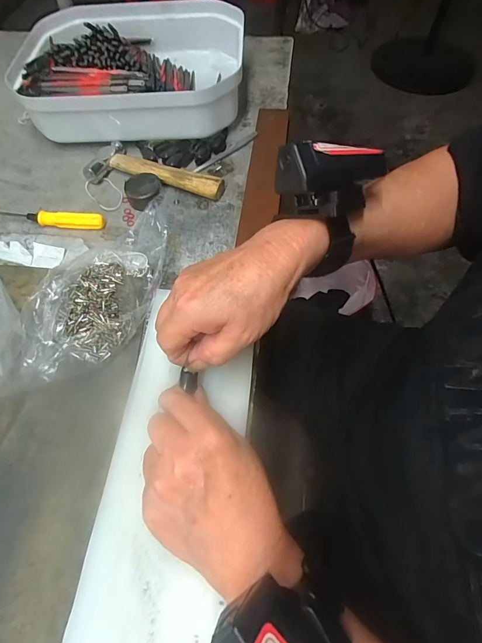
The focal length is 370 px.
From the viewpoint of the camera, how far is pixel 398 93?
1700mm

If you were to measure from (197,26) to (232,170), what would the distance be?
0.263 m

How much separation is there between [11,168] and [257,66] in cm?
36.8

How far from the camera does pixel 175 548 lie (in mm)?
217

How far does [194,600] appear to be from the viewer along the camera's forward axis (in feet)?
0.754

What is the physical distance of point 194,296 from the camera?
9.11 inches

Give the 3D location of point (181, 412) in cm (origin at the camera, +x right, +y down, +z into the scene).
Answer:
(-3.9, 5.8, 24.1)

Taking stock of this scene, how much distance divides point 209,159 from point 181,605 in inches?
16.08

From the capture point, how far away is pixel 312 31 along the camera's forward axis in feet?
6.367

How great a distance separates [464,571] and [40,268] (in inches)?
15.32

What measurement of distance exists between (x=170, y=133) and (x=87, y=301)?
233 mm

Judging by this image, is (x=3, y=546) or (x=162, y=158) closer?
(x=3, y=546)

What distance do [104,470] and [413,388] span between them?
22.6cm

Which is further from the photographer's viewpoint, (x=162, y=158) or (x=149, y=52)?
(x=149, y=52)

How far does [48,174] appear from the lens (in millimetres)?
426

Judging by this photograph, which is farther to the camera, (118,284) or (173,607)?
(118,284)

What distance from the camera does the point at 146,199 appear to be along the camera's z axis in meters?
0.380

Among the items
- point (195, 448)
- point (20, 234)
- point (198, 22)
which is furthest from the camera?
point (198, 22)

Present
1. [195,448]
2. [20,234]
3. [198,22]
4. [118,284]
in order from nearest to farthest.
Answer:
[195,448] < [118,284] < [20,234] < [198,22]

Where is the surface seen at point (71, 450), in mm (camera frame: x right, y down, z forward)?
(-128, 97, 279)

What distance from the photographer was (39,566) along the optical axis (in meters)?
0.246

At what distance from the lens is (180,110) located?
39.3 cm

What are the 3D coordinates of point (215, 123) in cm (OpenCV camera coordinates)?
(-3.0, -22.9, 41.8)
